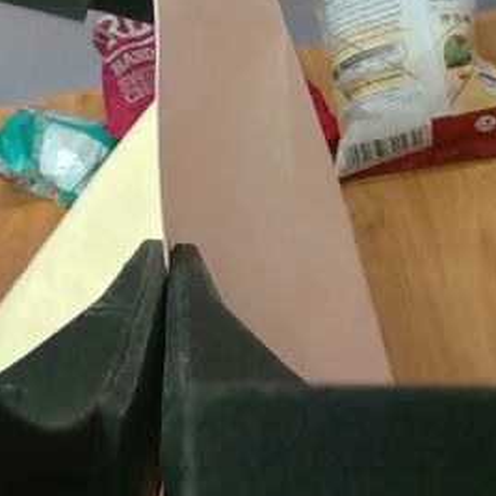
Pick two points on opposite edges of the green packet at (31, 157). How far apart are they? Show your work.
Actual size ≈ 7.6 cm
Edge pixels: (20, 186), (52, 110)
Size in the image = √((52 − 20)² + (186 − 110)²) = 82 px
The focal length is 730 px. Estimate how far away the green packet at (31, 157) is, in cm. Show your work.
Depth = focal length × actual size / size in the image = 730 × 7.6 / 82 = 67.7 cm
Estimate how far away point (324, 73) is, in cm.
70.6
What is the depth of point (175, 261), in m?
0.13
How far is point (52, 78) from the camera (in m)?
0.87
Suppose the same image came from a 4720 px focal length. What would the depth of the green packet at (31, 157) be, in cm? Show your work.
Depth = focal length × actual size / size in the image = 4720 × 7.6 / 82 = 437.5 cm
